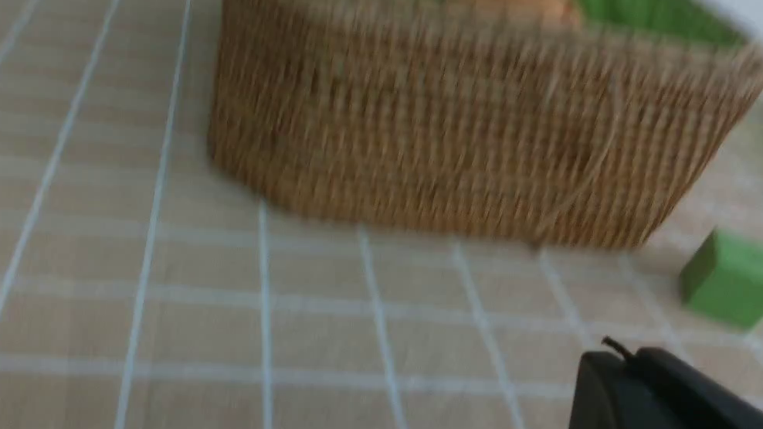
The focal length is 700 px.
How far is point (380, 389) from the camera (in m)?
0.25
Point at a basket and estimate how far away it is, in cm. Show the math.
Location: (472, 132)
Edges: (217, 62), (704, 168)
Apparent size = sqrt((704 - 217)^2 + (168 - 62)^2) = 498 px
True size: about 24.0 cm
Distance from the camera = focal length * true size / apparent size = 700 * 24.0 / 498 = 33.7 cm
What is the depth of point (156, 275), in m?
0.26
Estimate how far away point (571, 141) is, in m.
0.32
